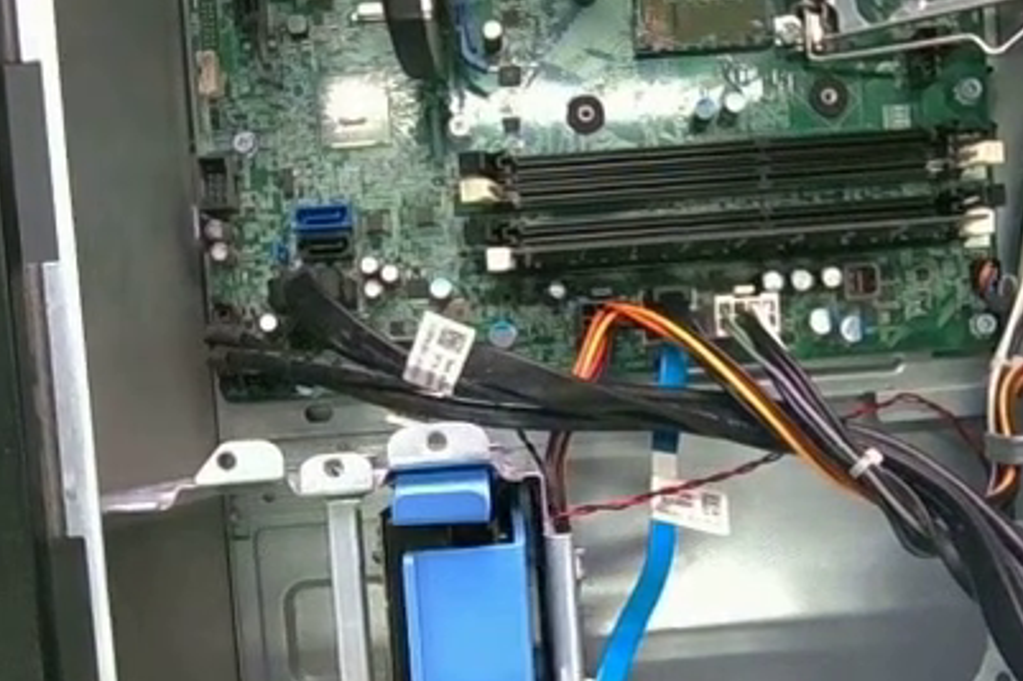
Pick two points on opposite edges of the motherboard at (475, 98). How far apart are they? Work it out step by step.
Real span ≈ 24.5 cm
Endpoints: (192, 98), (988, 98)
Apparent span = 988 - 192 = 796 px
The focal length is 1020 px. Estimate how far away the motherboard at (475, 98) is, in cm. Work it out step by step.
Distance from the camera = focal length * real span / apparent span = 1020 * 24.5 / 796 = 31.4 cm
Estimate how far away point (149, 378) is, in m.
0.25
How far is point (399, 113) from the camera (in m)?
0.31
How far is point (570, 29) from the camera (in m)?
0.31
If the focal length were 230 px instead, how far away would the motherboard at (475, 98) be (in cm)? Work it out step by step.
Distance from the camera = focal length * real span / apparent span = 230 * 24.5 / 796 = 7.1 cm
